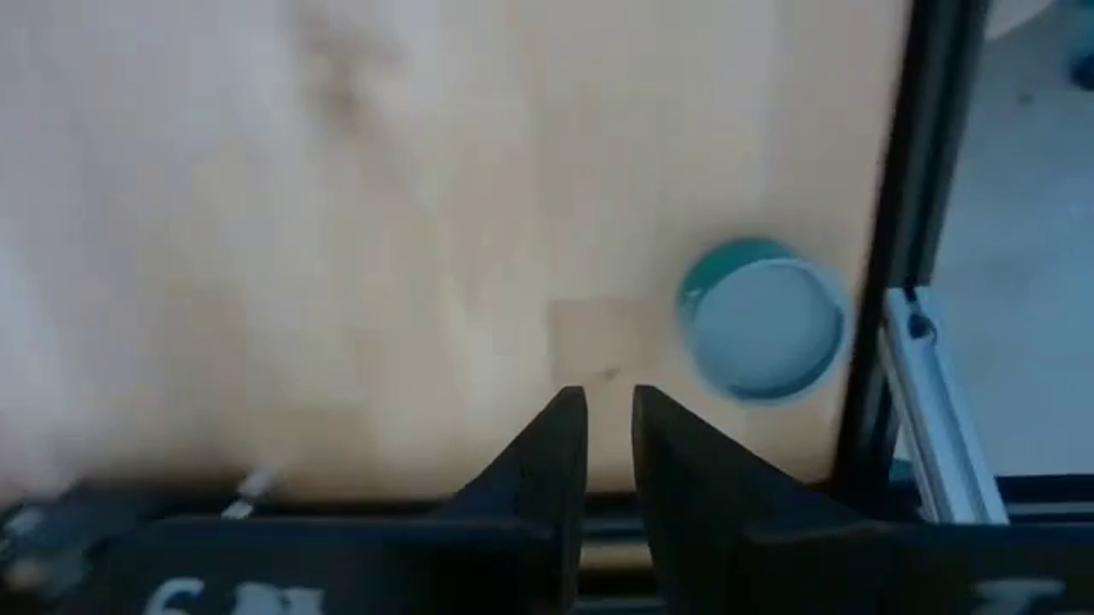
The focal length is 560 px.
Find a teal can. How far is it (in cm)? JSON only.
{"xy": [761, 304], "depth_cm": 22.3}
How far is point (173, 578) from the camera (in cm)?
3.6
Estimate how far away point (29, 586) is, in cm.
28.4
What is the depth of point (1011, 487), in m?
0.28
